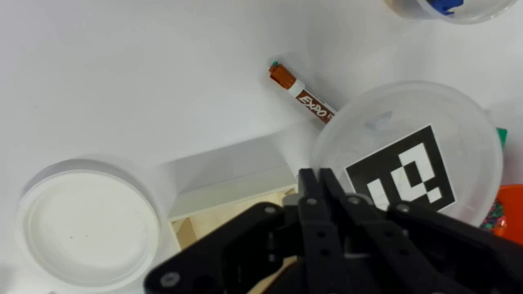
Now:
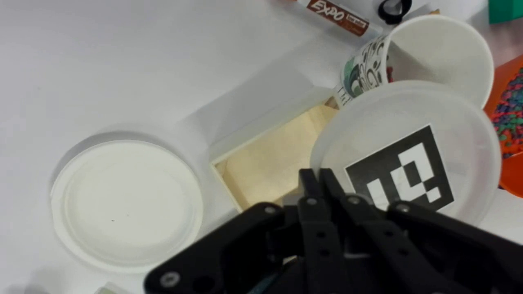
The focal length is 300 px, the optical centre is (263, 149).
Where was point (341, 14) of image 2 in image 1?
[324, 112]
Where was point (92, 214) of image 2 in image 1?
[54, 229]
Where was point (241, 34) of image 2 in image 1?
[231, 105]
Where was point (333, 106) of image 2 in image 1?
hidden
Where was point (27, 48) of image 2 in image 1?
[35, 74]
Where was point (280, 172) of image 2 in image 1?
hidden
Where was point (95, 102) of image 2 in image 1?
[84, 133]
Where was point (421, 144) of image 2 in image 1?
moved
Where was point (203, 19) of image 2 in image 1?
[200, 85]
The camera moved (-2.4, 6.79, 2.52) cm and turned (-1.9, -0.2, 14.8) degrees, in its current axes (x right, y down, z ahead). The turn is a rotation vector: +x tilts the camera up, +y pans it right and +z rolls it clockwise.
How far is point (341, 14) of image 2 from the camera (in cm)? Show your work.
Match in image 1: (324, 112)
Lens distortion: small
Corrected for the turn = (324, 112) rotated by (1.9, 0.2, -14.8) degrees = (313, 87)
Parallax in y = 87 - 14 = 73 px
Pixels from centre = 87 - 149 = -62 px
Depth = (focal length · move down - pixels from centre · move ahead) / parallax = (300 · 6.79 - (-62) · 2.52) / 73 = (2037 - (-156.24)) / 73 = 2193.24 / 73 = 30.0 cm
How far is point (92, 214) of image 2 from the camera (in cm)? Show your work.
Match in image 1: (54, 229)
Lens distortion: small
Corrected for the turn = (54, 229) rotated by (1.9, 0.2, -14.8) degrees = (84, 268)
Parallax in y = 268 - 214 = 54 px
Pixels from centre = 268 - 149 = 119 px
Depth = (focal length · move down - pixels from centre · move ahead) / parallax = (300 · 6.79 - 119 · 2.52) / 54 = (2037 - 299.88) / 54 = 1737.12 / 54 = 32.2 cm
